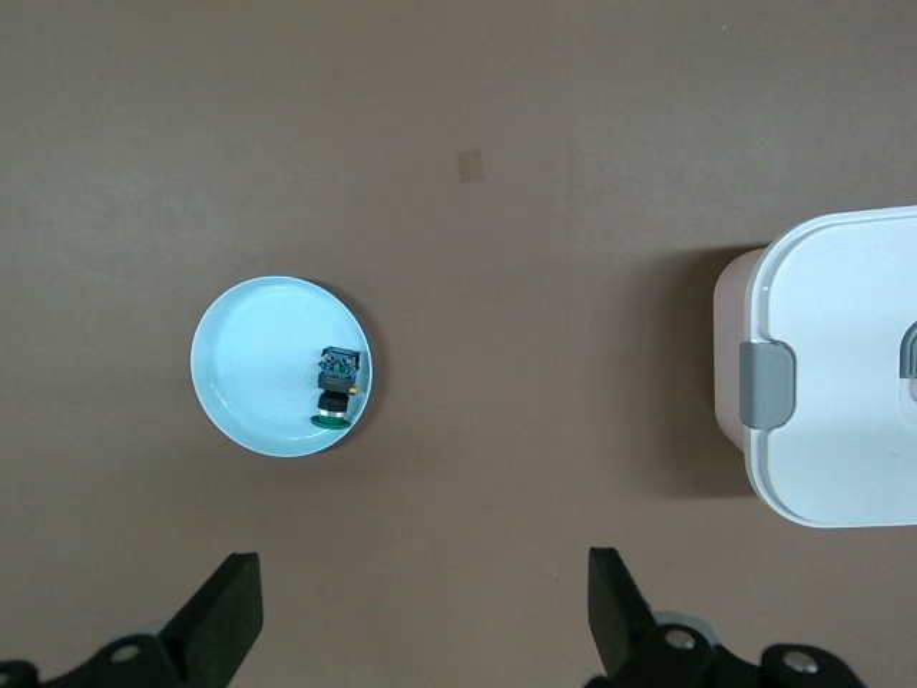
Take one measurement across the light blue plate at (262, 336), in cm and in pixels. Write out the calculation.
Real span ≈ 18.2 cm
Edges: (281, 277), (281, 456)
Apparent span = 456 - 277 = 179 px
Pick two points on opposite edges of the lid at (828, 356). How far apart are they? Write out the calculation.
Real span ≈ 22.9 cm
Edges: (828, 217), (828, 526)
Apparent span = 526 - 217 = 309 px
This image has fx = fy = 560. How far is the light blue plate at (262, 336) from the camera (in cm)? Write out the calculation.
Distance = focal length × real span / apparent span = 560 × 18.2 / 179 = 56.9 cm
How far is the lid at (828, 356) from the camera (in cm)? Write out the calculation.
Distance = focal length × real span / apparent span = 560 × 22.9 / 309 = 41.5 cm
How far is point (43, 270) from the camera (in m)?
0.568
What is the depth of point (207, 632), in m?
0.119
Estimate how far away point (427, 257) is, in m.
0.551
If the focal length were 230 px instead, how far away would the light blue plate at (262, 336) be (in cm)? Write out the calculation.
Distance = focal length × real span / apparent span = 230 × 18.2 / 179 = 23.4 cm
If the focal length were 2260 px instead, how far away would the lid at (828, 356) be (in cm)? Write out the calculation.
Distance = focal length × real span / apparent span = 2260 × 22.9 / 309 = 167.5 cm
